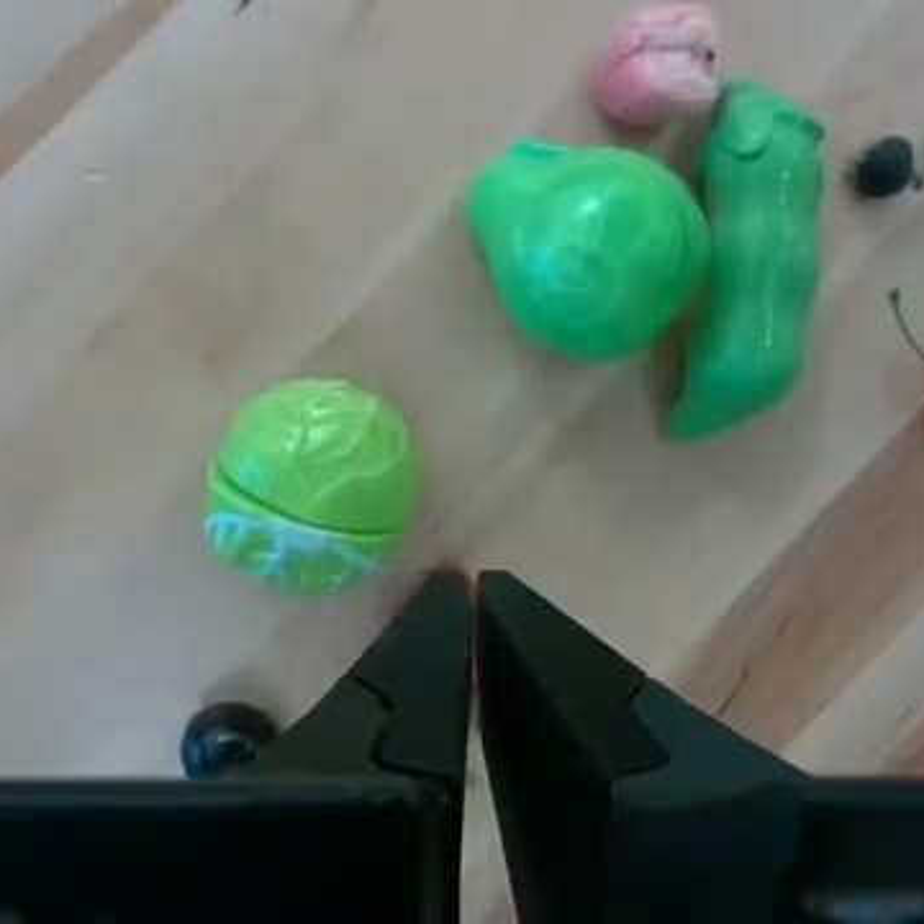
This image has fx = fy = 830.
Q1. If the frame stays fixed, which way must the picture move to put the green pod in the centre, left or right?
A1. Left

Q2. Which image half, left or right, should the arm drop a lid in so it shares a side with the green pod?
A2. Right

Q3. Suppose a fan blew on the green cabbage from the side that faces away from the centre of the picture. Which way would it get pushed, left or right?
A3. Right

Q4. Picture a shutter sliding down over the image from the top. Which gets covered first: the green pod or the green cabbage?
A4. The green pod

Q5. Scanning this photo from bottom to top, which of the green pod or the green cabbage do you reach last?
A5. The green pod

Q6. Of the two sideways gaps around the green cabbage, is the gap to the left border the larger one?
A6. No

